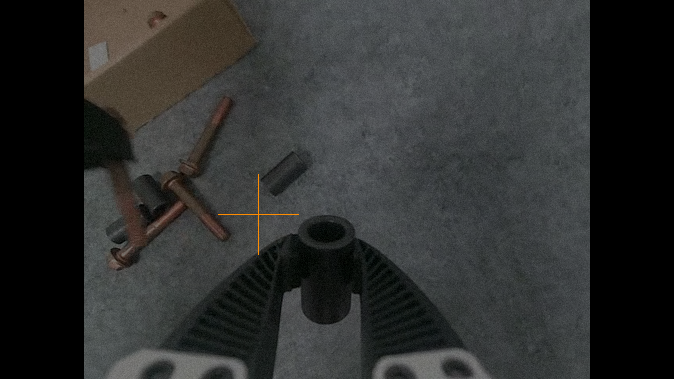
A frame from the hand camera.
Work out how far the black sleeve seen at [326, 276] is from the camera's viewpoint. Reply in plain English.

Somewhere near 11.7 centimetres.

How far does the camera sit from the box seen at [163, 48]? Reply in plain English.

Roughly 26.4 centimetres.

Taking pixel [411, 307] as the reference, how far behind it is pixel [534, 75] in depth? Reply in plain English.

By about 17.1 centimetres.

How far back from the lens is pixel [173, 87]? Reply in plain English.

Roughly 30.3 centimetres.

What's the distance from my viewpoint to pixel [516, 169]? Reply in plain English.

The camera is 25.2 centimetres from pixel [516, 169].

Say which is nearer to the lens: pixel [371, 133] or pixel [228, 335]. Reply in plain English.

It looks like pixel [228, 335] is nearer.

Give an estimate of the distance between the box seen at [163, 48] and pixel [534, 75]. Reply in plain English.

Best guess: 27.5 centimetres.

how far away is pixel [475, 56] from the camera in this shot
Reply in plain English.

It's about 27.7 centimetres away.

